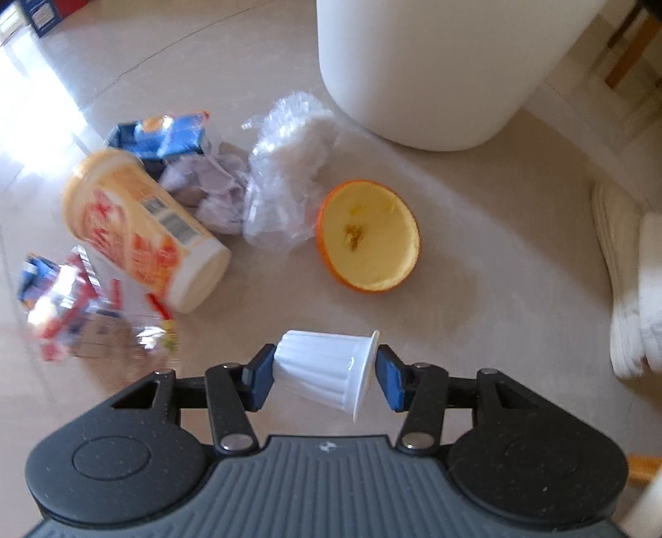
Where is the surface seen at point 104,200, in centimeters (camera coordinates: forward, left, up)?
(16.4, 15.0, 5.1)

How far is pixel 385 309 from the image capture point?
0.212 m

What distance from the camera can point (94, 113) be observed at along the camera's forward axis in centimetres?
26.5

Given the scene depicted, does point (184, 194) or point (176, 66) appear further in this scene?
point (176, 66)

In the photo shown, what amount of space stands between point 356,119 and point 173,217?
0.177 metres

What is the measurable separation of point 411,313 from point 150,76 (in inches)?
15.81

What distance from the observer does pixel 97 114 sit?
264 mm

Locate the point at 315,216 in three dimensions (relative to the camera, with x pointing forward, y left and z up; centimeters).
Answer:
(21.2, 0.8, 4.2)

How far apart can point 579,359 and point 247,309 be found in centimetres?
28.8

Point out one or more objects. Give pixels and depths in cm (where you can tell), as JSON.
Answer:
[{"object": "white bin", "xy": [430, 70]}, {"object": "floor", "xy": [496, 232], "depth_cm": 22.8}, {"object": "tall printed cup", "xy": [140, 228], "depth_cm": 16.6}, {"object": "crumpled paper wad", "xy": [211, 190], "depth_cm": 20.8}, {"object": "small white ribbed cup", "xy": [327, 373], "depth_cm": 12.3}]

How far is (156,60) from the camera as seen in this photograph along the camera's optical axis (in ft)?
0.949

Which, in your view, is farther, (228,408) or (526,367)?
(526,367)

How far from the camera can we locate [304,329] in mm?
208

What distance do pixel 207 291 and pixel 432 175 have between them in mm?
200

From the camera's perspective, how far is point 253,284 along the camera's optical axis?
215 millimetres

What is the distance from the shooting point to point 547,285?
0.218 metres

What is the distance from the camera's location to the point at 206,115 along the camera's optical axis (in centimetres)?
21.2

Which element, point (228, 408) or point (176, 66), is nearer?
point (228, 408)
